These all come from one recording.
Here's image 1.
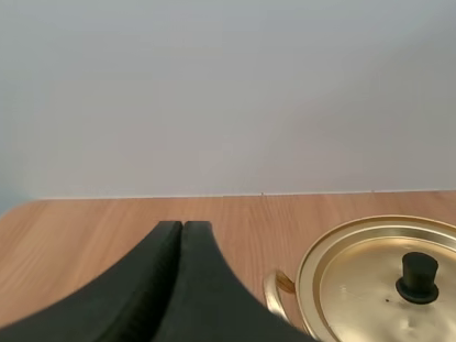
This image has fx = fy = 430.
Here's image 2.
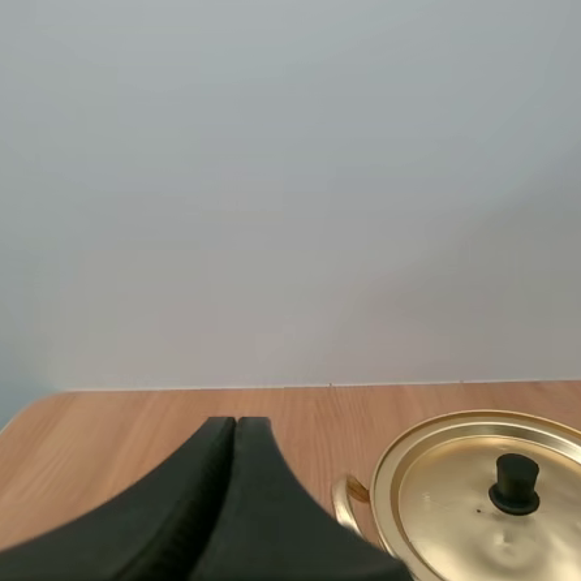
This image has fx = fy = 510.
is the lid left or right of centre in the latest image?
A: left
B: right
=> B
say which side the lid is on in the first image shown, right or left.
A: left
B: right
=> B
